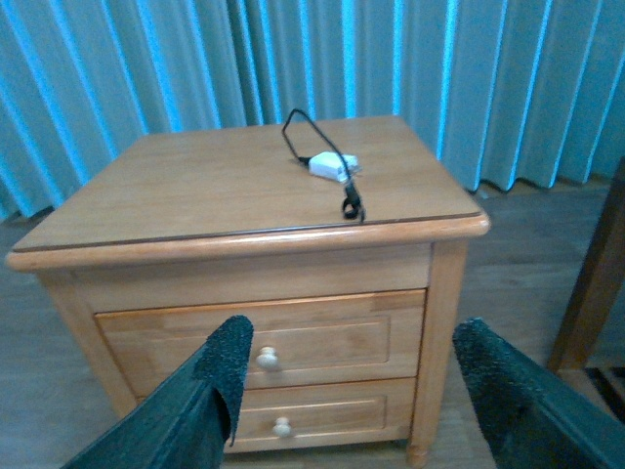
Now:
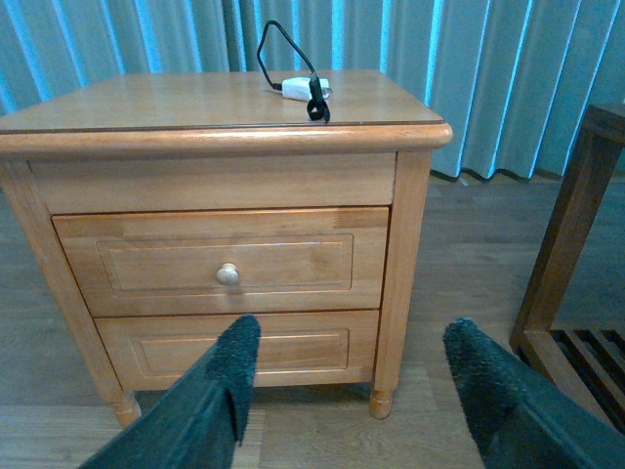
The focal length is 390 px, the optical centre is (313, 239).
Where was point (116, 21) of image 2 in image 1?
[129, 60]
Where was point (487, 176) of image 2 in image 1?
[507, 188]
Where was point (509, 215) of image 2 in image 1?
[532, 231]
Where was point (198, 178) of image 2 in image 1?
[236, 275]
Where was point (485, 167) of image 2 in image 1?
[504, 179]
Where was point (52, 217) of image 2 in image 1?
[95, 315]
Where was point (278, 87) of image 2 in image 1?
[305, 161]
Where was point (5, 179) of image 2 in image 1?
[50, 286]
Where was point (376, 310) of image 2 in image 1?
[413, 378]
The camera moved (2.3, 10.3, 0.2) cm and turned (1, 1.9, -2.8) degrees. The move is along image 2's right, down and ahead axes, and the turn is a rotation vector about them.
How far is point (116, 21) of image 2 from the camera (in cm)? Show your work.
In image 1: (129, 60)
Lens distortion: small
Without the rotation = (129, 60) rotated by (-1, -1.9, 2.8) degrees = (123, 56)
Disparity in y = 56 − 21 = 35 px
Pixels from centre = 56 − 239 = -183 px
Depth = (focal length × move down − pixels from centre × move ahead) / disparity = (390 × 10.3 − (-183) × 0.2) / 35 = (4017 − (-36.6)) / 35 = 4053.6 / 35 = 115.8 cm
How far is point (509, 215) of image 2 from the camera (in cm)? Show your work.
In image 1: (532, 231)
Lens distortion: small
Without the rotation = (532, 231) rotated by (-1, -1.9, 2.8) degrees = (515, 248)
Disparity in y = 248 − 215 = 33 px
Pixels from centre = 248 − 239 = 9 px
Depth = (focal length × move down − pixels from centre × move ahead) / disparity = (390 × 10.3 − 9 × 0.2) / 33 = (4017 − 1.8) / 33 = 4015.2 / 33 = 121.7 cm
